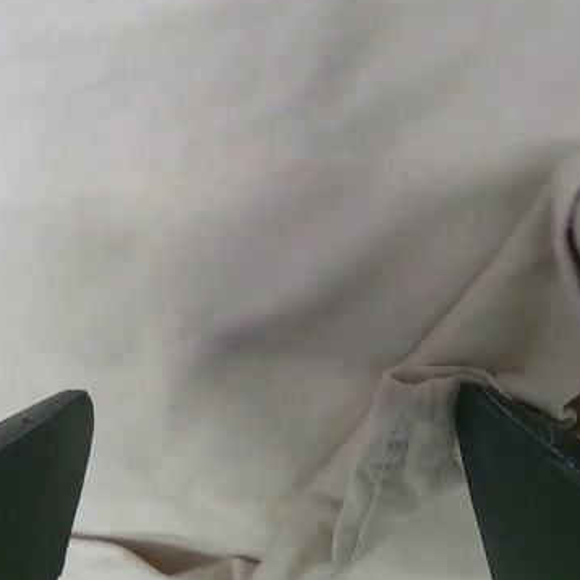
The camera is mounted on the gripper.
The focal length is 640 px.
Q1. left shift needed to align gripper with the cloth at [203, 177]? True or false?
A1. true

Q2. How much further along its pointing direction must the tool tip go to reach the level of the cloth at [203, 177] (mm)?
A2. The forward distance from the fingertips along the approach axis to the cloth at [203, 177] is 47 millimeters.

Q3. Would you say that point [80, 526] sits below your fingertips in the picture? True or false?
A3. True.

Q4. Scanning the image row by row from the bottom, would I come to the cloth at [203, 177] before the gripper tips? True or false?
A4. False.

